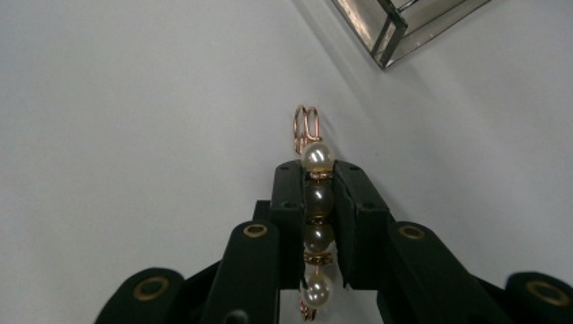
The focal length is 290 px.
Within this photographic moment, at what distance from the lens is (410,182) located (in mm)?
110

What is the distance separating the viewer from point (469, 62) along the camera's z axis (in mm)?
115

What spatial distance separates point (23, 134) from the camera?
4.72 inches

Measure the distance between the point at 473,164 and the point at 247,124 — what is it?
8.7 cm

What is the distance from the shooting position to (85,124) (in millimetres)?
119

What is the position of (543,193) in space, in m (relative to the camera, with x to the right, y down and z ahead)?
(0.095, 0.012, 0.107)

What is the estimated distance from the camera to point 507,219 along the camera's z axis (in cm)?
10.6

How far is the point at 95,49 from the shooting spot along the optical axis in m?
0.12

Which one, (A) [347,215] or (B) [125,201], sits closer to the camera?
(A) [347,215]

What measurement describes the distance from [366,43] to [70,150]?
0.13 m

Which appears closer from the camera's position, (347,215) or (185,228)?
(347,215)

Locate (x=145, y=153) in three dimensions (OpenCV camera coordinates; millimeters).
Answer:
(-56, -3, 116)

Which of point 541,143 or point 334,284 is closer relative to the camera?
point 334,284

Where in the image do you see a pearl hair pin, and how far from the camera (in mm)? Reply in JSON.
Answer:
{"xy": [315, 223], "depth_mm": 87}

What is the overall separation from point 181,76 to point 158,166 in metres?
0.04

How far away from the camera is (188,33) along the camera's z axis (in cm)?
12.3

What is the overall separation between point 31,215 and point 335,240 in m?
0.12

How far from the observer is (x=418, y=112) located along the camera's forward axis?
0.11 meters
